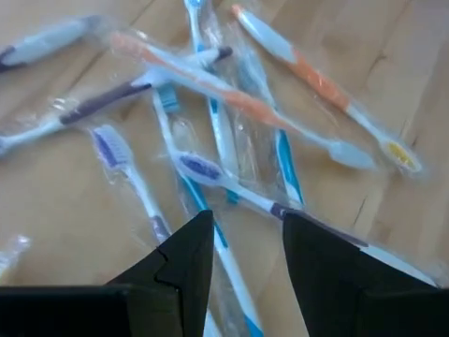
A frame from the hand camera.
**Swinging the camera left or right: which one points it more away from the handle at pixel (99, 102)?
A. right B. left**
A

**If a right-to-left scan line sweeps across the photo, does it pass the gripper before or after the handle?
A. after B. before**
B

